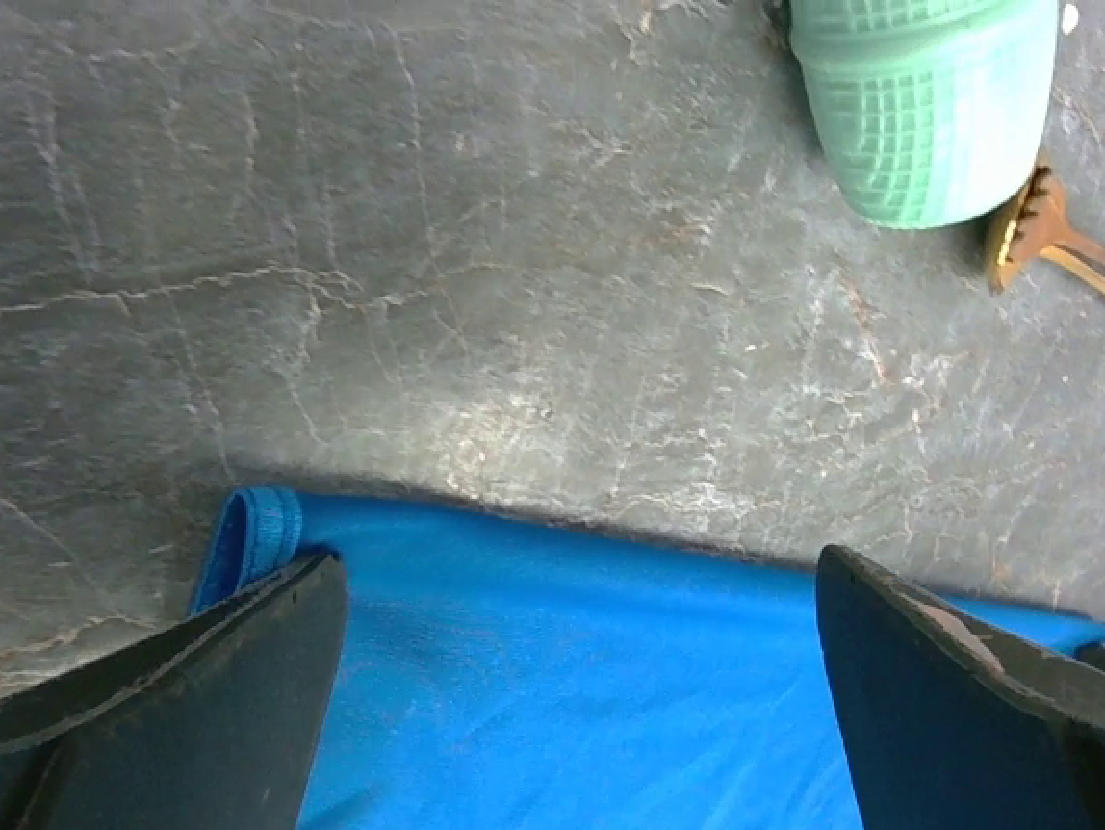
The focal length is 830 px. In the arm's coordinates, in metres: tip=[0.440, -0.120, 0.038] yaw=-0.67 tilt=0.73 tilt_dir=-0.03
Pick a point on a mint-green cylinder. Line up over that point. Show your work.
Mint-green cylinder: pixel (926, 68)
Going straight down, the gripper lands at: (495, 507)
Offset right in the picture: about 0.063 m
Offset up in the picture: about 0.080 m
Picture right, in the arm's axes = (cos(yaw), sin(yaw)) = (cos(-0.67), sin(-0.67)) = (0.784, -0.621)
Picture up, in the arm's axes = (-sin(yaw), cos(yaw)) = (0.621, 0.784)
Move = offset right * picture right + offset up * picture up = 0.063 * (0.784, -0.621) + 0.080 * (0.621, 0.784) = (0.099, 0.024) m
Target = tip + move = (0.440, -0.120) + (0.099, 0.024) = (0.539, -0.096) m
Length of the move = sqrt(0.099^2 + 0.024^2) = 0.102 m
Already lined up (within 0.02 m)? 0.102 >= 0.02, so no
